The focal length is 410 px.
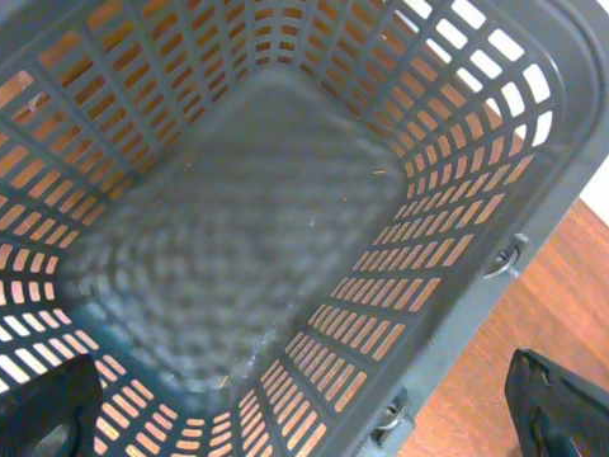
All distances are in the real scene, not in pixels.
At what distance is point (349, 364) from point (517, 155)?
0.598 ft

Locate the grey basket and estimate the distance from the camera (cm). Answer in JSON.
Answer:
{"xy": [560, 140], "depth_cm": 24.7}

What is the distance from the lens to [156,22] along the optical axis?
0.29 meters

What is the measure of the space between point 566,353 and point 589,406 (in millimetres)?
539

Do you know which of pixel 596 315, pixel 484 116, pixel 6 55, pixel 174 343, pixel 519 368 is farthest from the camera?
pixel 596 315

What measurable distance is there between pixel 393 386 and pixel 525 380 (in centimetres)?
12.3

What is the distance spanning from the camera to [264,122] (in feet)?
1.57

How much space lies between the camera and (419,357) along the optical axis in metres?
0.20

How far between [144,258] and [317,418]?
0.28m

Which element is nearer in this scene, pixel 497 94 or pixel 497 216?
pixel 497 216

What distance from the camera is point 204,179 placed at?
0.46 meters

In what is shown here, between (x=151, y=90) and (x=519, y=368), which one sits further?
(x=151, y=90)

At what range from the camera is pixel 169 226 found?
0.44 m

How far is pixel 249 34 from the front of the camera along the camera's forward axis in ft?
1.34

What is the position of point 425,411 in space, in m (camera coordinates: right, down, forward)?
(0.140, 0.212, 0.472)

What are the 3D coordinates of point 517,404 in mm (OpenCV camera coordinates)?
(46, 38, 89)

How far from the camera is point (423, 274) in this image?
268 millimetres

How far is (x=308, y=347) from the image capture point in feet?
1.20
